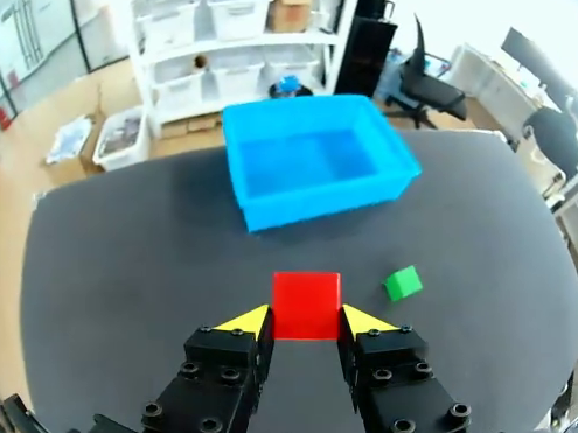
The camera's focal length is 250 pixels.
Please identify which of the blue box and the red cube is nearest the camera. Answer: The red cube
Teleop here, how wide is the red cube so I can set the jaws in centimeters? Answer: 3.2 centimeters
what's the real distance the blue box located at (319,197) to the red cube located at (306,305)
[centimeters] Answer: 17.8 centimeters
